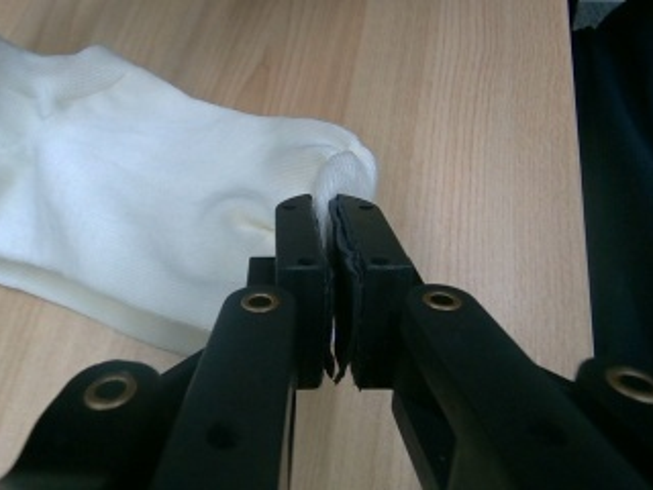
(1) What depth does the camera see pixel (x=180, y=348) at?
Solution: about 12.8 cm
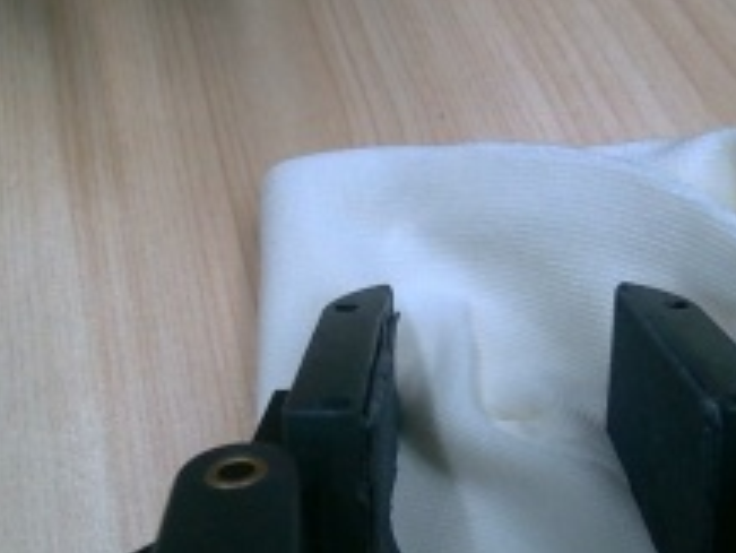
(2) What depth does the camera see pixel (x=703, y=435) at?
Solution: about 6.5 cm
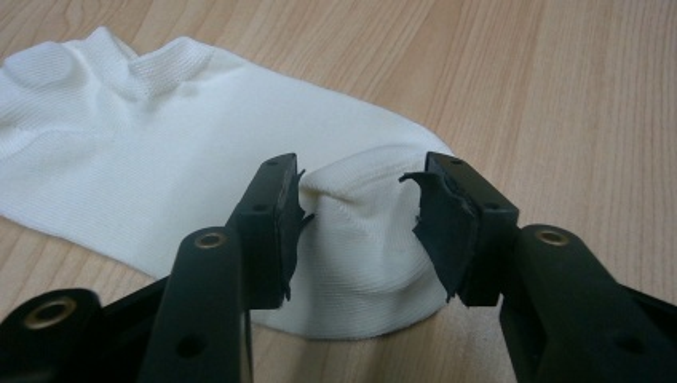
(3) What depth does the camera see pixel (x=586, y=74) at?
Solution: about 13.5 cm
